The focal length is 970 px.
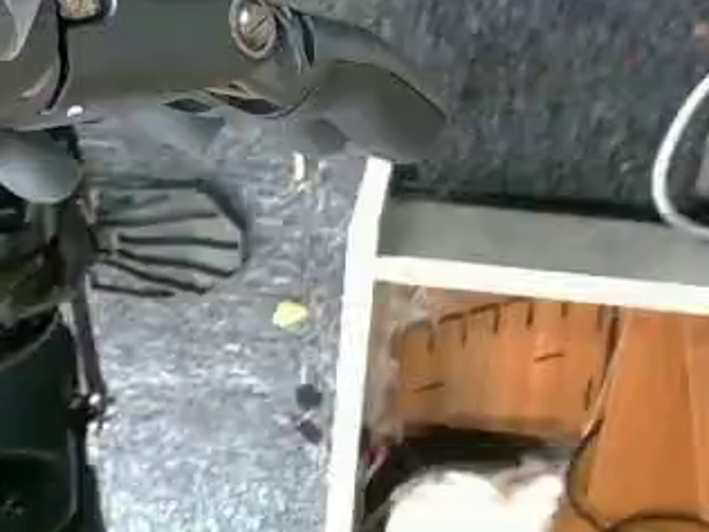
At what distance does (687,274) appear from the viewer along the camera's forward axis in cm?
73.7

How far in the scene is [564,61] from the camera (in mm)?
793

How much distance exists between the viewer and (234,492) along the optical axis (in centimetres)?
104.3

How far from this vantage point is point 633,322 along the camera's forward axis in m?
0.808

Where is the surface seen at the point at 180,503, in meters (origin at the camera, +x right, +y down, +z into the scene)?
(-0.199, 0.271, 1.063)

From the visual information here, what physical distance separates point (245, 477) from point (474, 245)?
1.378ft

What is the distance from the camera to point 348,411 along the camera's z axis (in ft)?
2.589

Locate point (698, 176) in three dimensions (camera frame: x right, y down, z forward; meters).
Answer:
(0.262, -0.066, 0.808)

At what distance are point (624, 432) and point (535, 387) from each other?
0.277ft

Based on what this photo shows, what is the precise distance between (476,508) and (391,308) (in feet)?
0.628

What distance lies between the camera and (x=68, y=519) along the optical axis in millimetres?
482

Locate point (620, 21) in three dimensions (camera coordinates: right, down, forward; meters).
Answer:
(0.191, -0.178, 0.774)

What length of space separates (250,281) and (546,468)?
318 mm

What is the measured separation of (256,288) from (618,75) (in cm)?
36.1

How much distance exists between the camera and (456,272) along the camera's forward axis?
730 mm

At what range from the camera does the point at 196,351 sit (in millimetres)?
968

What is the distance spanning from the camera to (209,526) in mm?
1072
